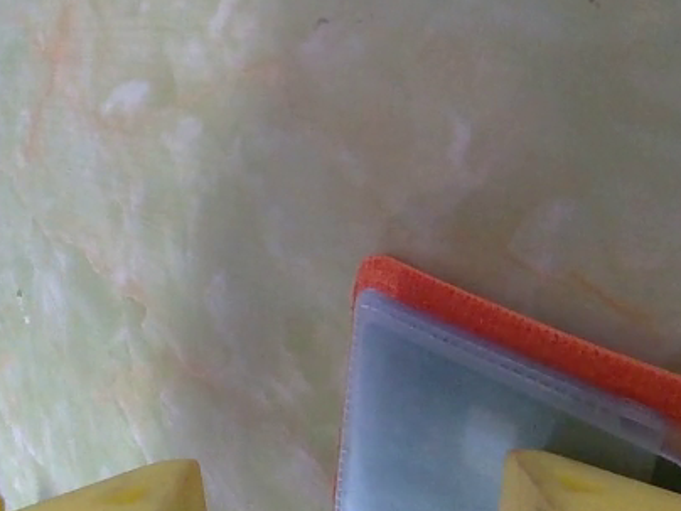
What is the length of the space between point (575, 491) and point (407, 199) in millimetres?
53

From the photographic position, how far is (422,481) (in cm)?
11.5

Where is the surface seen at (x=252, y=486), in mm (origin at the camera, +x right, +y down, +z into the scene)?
(-23, 60, 173)

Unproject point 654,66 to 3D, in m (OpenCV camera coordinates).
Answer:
(0.038, -0.023, 0.079)

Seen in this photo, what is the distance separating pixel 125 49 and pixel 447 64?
0.106 metres

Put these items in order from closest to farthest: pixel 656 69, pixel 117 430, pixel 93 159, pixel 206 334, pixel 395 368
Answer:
pixel 656 69 < pixel 395 368 < pixel 206 334 < pixel 93 159 < pixel 117 430

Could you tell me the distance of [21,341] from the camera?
11.75 inches

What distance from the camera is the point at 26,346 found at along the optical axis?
0.294 m

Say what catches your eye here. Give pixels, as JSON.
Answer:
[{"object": "clear sleeve", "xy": [471, 466]}]

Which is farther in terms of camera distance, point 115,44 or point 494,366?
point 115,44

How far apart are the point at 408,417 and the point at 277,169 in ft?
0.186

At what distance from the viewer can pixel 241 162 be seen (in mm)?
145

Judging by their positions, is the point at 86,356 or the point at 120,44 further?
the point at 86,356

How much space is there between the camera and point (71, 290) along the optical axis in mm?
238

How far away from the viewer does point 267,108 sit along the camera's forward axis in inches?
5.31

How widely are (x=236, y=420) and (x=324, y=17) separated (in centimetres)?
10.4

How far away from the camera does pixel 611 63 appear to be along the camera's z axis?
8.3 centimetres

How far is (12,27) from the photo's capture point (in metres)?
0.228
